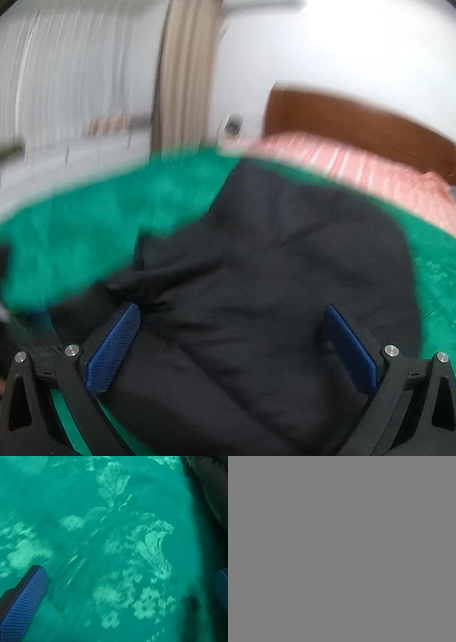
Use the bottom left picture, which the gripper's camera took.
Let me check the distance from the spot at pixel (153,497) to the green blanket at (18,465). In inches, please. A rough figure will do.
about 5 inches
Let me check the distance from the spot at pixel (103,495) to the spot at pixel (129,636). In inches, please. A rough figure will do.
about 4 inches
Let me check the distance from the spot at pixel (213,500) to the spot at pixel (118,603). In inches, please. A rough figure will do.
about 5 inches
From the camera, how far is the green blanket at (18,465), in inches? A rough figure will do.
about 6 inches
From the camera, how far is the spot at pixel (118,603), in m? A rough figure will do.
about 0.12 meters
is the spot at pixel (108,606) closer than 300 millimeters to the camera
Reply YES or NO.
YES
